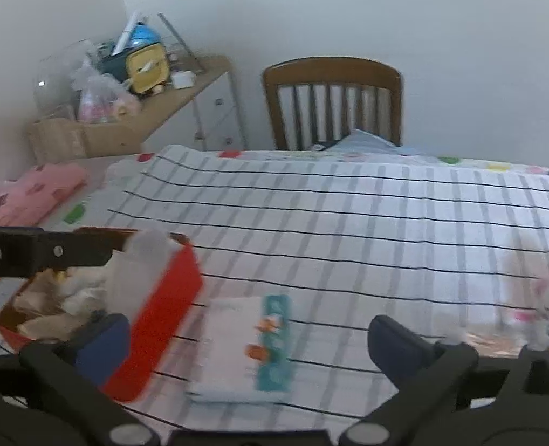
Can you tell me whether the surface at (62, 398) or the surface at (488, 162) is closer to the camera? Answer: surface at (62, 398)
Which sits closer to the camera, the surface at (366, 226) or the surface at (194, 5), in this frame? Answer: surface at (366, 226)
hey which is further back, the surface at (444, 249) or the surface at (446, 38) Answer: surface at (446, 38)
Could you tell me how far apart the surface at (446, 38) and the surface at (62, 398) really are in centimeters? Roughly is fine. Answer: 130
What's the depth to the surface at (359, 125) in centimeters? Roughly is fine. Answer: 121
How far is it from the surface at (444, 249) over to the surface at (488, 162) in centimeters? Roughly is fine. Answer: 24
